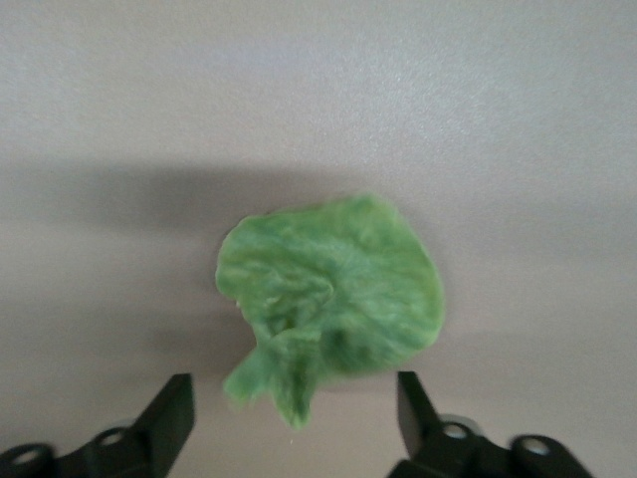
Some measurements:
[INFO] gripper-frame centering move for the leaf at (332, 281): 1.7cm to the right, then 3.6cm up
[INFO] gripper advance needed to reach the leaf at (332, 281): 3.3cm
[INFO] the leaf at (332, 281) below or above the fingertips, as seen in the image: above
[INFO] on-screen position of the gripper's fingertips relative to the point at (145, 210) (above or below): below
